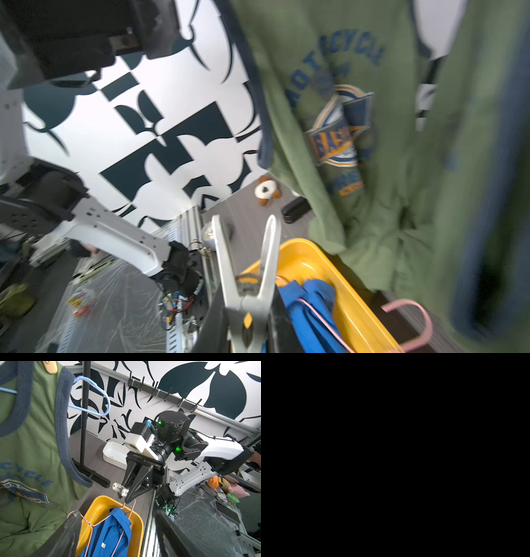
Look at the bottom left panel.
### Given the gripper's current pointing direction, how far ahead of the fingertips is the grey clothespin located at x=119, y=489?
0.114 meters

